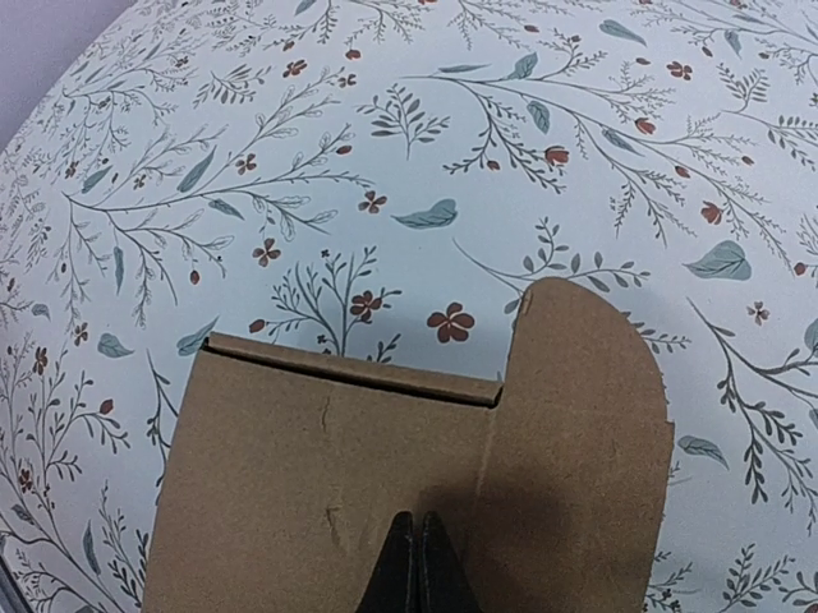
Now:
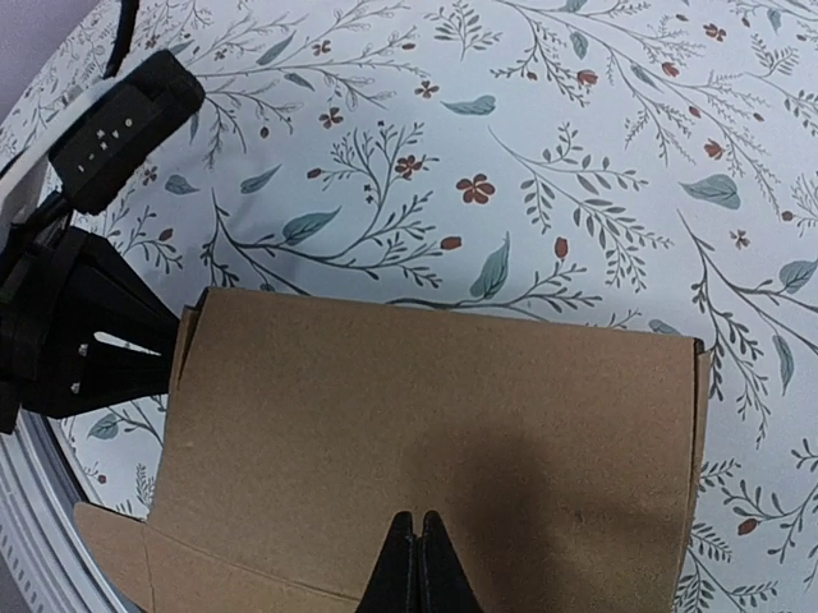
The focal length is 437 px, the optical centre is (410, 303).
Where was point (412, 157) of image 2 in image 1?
[368, 293]
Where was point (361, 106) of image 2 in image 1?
[299, 234]
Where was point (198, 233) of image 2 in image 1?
[140, 405]
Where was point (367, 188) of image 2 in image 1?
[321, 339]
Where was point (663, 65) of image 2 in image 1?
[637, 122]
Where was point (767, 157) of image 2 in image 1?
[766, 206]
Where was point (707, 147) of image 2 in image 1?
[704, 212]
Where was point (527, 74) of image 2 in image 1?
[487, 164]
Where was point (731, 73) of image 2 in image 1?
[709, 115]
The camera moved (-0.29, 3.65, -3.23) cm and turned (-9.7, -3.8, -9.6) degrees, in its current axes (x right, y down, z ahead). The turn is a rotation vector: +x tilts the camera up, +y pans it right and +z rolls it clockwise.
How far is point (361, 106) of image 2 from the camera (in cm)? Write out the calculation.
In image 1: (299, 234)
Lens distortion: too large to triangulate
Depth ≈ 22.2 cm
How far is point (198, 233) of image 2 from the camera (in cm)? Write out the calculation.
In image 1: (140, 405)
Lens distortion: too large to triangulate
Depth ≈ 22.6 cm
